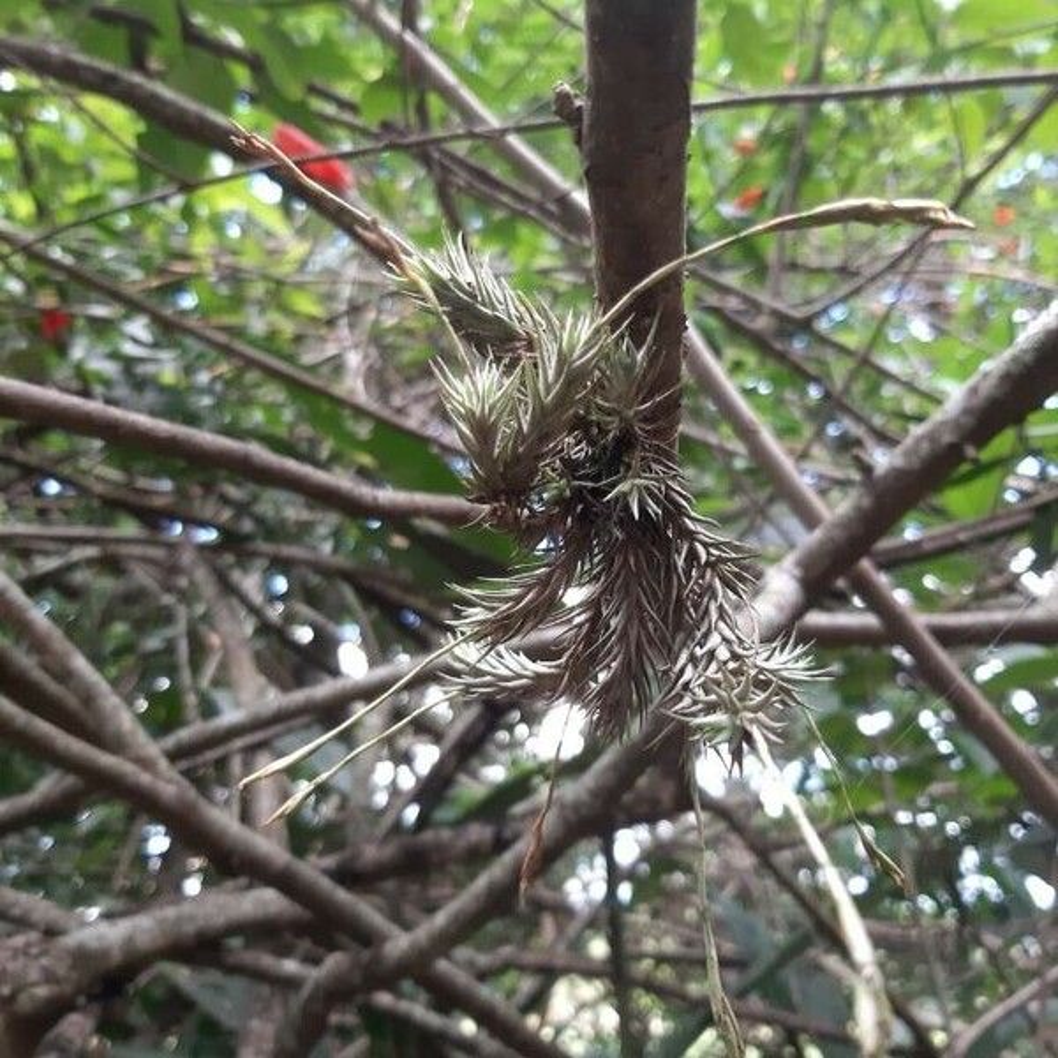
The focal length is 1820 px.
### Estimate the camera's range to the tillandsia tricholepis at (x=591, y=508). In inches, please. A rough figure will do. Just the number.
16

